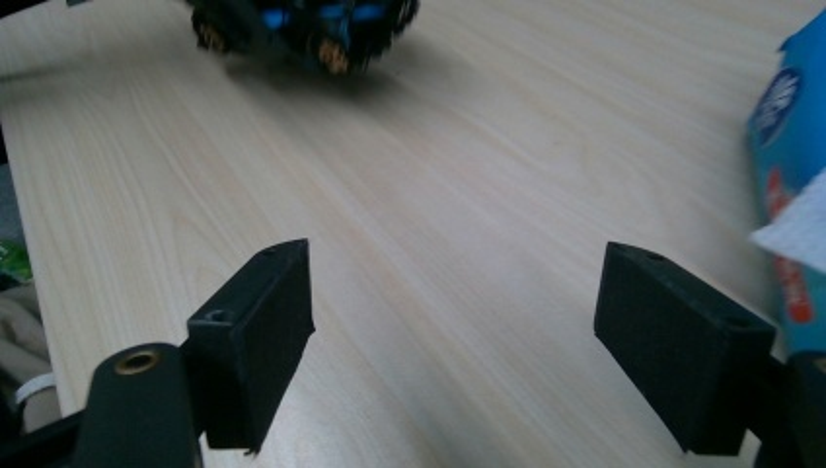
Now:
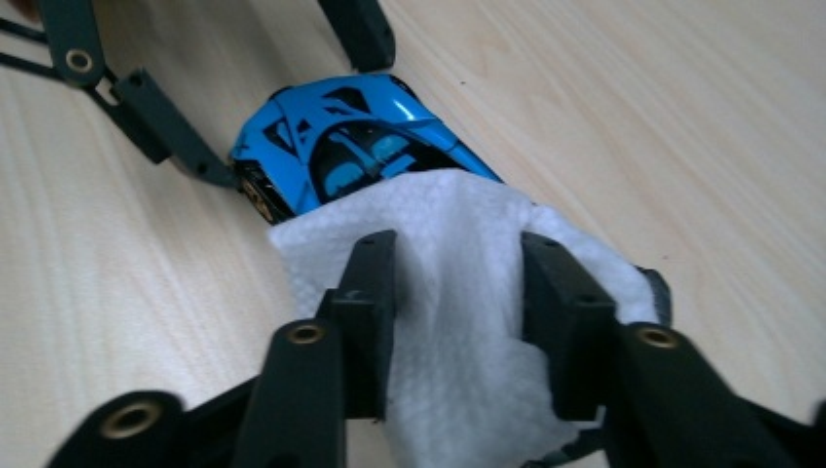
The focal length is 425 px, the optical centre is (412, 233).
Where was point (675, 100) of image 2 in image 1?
[565, 41]
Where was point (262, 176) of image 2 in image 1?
moved
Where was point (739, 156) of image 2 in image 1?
[620, 65]
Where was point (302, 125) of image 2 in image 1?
moved
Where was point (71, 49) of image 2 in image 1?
moved
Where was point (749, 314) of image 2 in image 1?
[626, 163]
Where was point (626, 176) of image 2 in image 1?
[524, 97]
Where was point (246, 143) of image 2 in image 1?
moved
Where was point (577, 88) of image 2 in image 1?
[486, 53]
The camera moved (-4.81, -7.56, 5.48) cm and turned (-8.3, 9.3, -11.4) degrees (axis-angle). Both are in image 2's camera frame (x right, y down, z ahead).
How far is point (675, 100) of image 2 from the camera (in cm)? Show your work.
In image 1: (565, 41)
Lens distortion: small
Corrected for the turn = (565, 41) rotated by (8.3, -9.3, 11.4) degrees = (540, 3)
Disparity in x = 540 - 675 = -135 px
Pixels from centre = 540 - 412 = 128 px
Depth = (focal length * move right - pixels from centre * move ahead) / disparity = (425 * (-4.81) - 128 * 5.48) / (-135) = (-2044.25 - 701.44) / (-135) = -2745.69 / (-135) = 20.3 cm
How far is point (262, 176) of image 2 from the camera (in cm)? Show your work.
In image 1: it moved, so can't triangulate
Depth by eye ≈ 13.7 cm
